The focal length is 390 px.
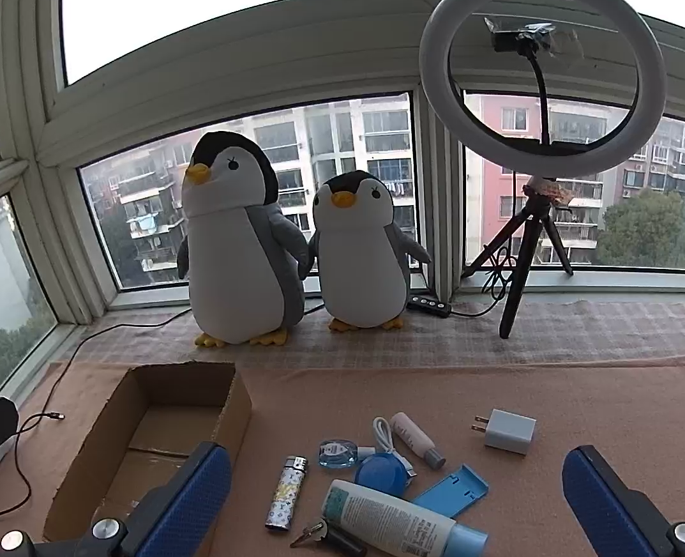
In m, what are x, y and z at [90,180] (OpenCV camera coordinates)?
(-0.504, -0.210, 0.656)

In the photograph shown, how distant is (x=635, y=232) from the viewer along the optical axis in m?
0.537

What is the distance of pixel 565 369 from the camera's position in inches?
16.32

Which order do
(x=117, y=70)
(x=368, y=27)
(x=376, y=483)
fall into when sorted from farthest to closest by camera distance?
(x=117, y=70), (x=368, y=27), (x=376, y=483)

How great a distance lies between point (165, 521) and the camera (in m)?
0.068

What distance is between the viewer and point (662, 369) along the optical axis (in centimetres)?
37.4

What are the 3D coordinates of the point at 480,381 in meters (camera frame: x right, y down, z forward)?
(0.159, 0.118, 0.426)

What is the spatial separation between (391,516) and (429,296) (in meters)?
0.384

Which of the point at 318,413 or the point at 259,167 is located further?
the point at 259,167

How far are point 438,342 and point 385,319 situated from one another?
80 millimetres

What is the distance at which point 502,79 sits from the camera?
42.9 centimetres

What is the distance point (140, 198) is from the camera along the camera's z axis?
665 millimetres

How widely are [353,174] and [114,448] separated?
44.6cm

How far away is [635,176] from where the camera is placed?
49.6cm

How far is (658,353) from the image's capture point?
404 millimetres

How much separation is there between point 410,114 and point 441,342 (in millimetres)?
317

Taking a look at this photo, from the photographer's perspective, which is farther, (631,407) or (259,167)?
(259,167)

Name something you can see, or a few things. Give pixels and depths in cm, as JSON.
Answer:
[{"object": "blue cap", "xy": [463, 552], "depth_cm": 22.9}, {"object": "blue case", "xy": [451, 490], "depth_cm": 30.5}, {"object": "pink bottle", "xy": [417, 439], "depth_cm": 35.0}, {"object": "tripod", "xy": [541, 68], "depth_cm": 38.6}, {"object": "round blue container", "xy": [381, 473], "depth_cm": 31.5}, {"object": "box", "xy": [231, 412], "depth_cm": 37.7}]
